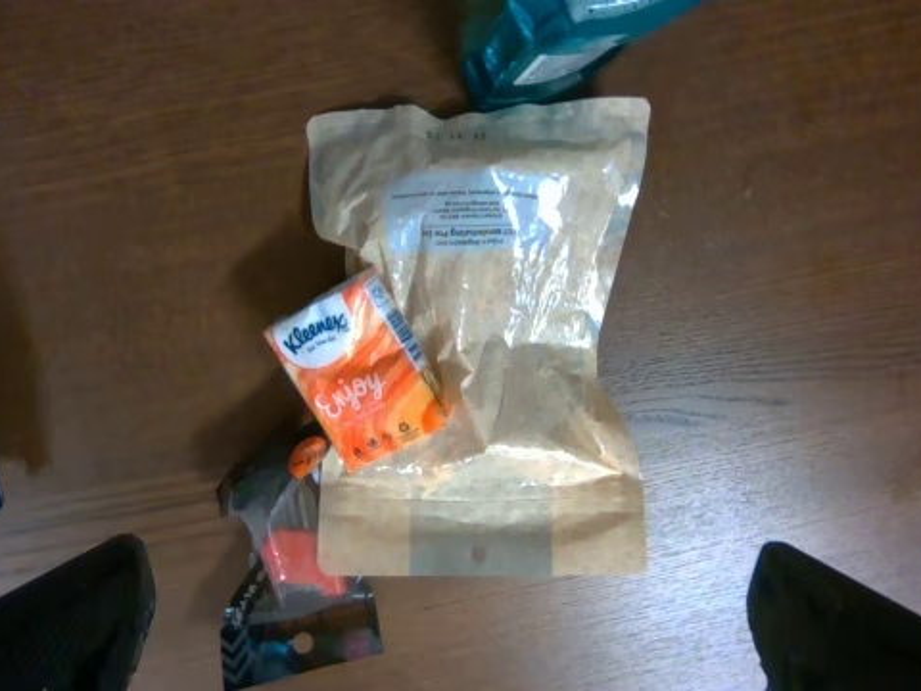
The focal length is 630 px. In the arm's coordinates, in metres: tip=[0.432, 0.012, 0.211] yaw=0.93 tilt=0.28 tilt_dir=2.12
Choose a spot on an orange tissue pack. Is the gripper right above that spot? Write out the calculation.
Orange tissue pack: at (346, 346)
Where the gripper would land: (407, 358)
Error right in the picture: about -0.025 m
Error up in the picture: about 0.005 m
Picture right, in the arm's axes = (cos(yaw), sin(yaw)) = (cos(0.93), sin(0.93)) = (0.598, 0.802)
Picture up, in the arm's axes = (-sin(yaw), cos(yaw)) = (-0.802, 0.598)
Move = error right * picture right + error up * picture up = -0.025 * (0.598, 0.802) + 0.005 * (-0.802, 0.598) = (-0.019, -0.017) m
New position = tip + move = (0.432, 0.012) + (-0.019, -0.017) = (0.413, -0.005) m
Distance to move = sqrt((-0.019)^2 + (-0.017)^2) = 0.025 m
Lined up (within 0.02 m)? 0.025 >= 0.02, so no
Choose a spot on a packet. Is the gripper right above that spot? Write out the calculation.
Packet: at (478, 202)
Where the gripper would land: (407, 358)
Error right in the picture: about 0.030 m
Error up in the picture: about 0.065 m
Picture right, in the arm's axes = (cos(yaw), sin(yaw)) = (cos(0.93), sin(0.93)) = (0.598, 0.802)
Picture up, in the arm's axes = (-sin(yaw), cos(yaw)) = (-0.802, 0.598)
Move = error right * picture right + error up * picture up = 0.030 * (0.598, 0.802) + 0.065 * (-0.802, 0.598) = (-0.034, 0.063) m
New position = tip + move = (0.432, 0.012) + (-0.034, 0.063) = (0.398, 0.075) m
Distance to move = sqrt((-0.034)^2 + 0.063^2) = 0.072 m
Lined up (within 0.02 m)? 0.072 >= 0.02, so no
